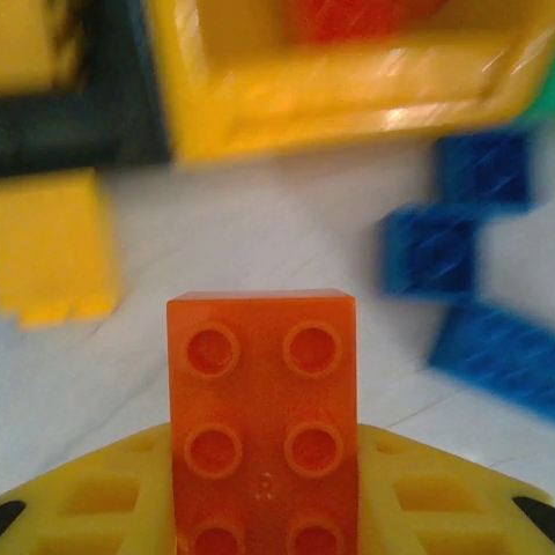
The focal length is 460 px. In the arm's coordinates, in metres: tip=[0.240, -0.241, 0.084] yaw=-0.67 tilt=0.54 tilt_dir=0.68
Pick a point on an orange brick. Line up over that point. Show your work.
Orange brick: at (264, 370)
Spot straight below the gripper: (266, 450)
Gap right in the image ≈ -0.003 m
Gap up in the image ≈ 0.020 m
Image right, in the arm's axes = (cos(yaw), sin(yaw)) = (cos(-0.67), sin(-0.67)) = (0.784, -0.621)
Image up, in the arm's axes = (-sin(yaw), cos(yaw)) = (0.621, 0.784)
Move = gap right × image right + gap up × image up = -0.003 × (0.784, -0.621) + 0.020 × (0.621, 0.784) = (0.010, 0.018) m
Target = tip + move = (0.240, -0.241) + (0.010, 0.018) = (0.250, -0.223) m
Distance to move = √(0.010² + 0.018²) = 0.021 m
Lined up before the move (within 0.02 m)? 0.021 ≥ 0.02, so no
